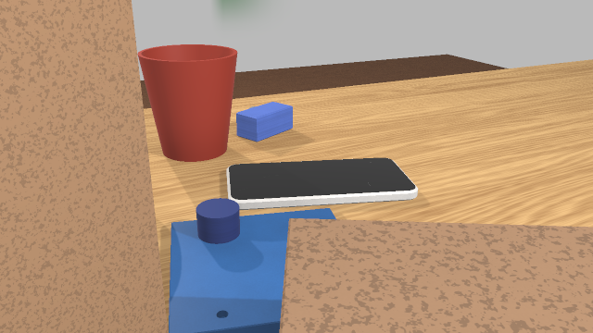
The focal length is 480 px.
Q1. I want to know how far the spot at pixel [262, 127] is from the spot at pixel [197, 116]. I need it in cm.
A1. 8.5

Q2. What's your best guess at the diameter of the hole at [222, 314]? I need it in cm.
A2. 0.6

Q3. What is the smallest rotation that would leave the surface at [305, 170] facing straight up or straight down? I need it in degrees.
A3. 0

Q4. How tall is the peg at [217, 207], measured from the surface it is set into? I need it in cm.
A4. 1.8

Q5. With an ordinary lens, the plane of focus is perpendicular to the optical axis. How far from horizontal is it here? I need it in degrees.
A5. 67

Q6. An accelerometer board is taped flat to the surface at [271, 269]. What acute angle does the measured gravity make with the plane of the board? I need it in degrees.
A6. 90

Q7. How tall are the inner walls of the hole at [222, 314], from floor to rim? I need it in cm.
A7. 0.4

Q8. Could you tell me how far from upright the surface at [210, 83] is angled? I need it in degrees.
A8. 8

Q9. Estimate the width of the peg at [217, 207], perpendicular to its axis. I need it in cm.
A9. 2.6

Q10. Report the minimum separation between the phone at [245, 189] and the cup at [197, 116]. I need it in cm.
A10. 3.6

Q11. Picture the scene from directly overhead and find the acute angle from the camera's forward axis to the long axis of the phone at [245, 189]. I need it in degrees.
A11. 80

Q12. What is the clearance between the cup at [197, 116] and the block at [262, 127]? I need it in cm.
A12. 1.9

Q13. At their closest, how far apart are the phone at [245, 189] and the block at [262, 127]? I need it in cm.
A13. 6.9

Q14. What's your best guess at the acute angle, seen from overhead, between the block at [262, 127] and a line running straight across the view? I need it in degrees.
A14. 52

